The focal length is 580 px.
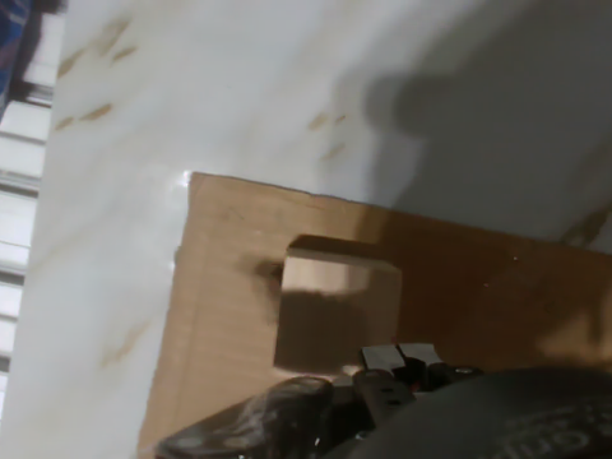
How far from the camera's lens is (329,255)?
24.9 cm

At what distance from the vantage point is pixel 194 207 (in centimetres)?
28.4

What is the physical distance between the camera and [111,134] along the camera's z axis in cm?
28.4

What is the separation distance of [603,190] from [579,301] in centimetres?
5.6

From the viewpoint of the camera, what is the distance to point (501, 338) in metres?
0.29

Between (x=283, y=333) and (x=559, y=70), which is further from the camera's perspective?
(x=559, y=70)

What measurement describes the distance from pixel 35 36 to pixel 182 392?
0.620ft

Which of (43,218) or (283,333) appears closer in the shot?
(283,333)

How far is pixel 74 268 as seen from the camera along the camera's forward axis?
28.7 centimetres

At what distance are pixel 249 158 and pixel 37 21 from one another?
12.2cm

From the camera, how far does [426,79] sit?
28.5 centimetres

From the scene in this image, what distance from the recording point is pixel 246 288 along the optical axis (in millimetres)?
286

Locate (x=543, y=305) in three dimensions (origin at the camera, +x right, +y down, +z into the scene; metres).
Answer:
(0.117, 0.037, 0.287)

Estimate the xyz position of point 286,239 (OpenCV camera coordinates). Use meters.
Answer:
(-0.010, 0.005, 0.285)

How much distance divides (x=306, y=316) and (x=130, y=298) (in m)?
0.10

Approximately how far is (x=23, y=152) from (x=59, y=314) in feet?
0.27

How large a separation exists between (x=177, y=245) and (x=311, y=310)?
89mm

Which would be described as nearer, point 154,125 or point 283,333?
point 283,333

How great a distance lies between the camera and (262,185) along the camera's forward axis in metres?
0.28

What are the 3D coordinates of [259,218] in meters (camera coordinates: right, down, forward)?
(-0.023, -0.005, 0.284)

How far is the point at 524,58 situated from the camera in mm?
285
